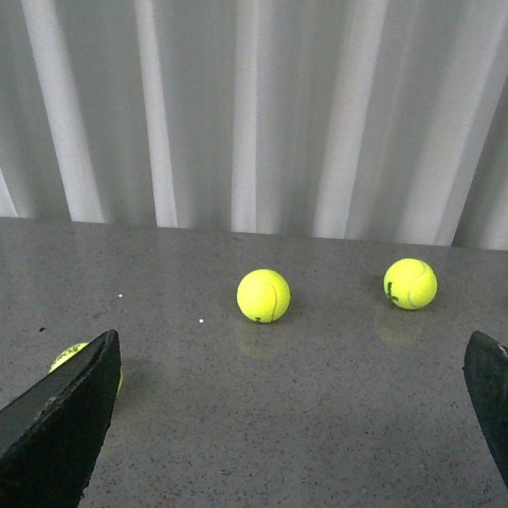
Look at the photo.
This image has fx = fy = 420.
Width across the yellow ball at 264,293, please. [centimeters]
6.5 cm
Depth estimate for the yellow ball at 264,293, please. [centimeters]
51.5 cm
